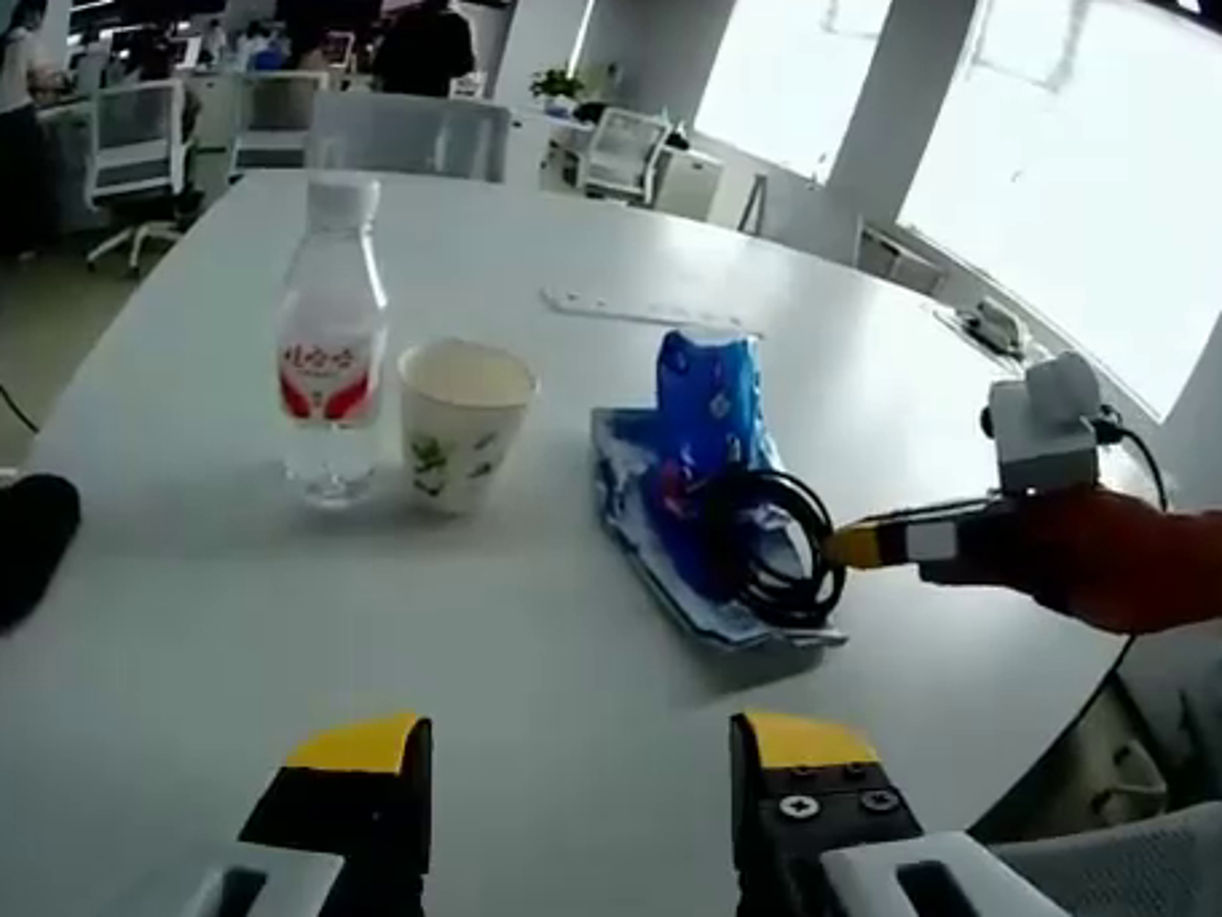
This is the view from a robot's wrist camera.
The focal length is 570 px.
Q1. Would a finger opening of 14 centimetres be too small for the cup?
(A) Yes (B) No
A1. B

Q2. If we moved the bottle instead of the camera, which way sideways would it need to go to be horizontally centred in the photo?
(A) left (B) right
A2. B

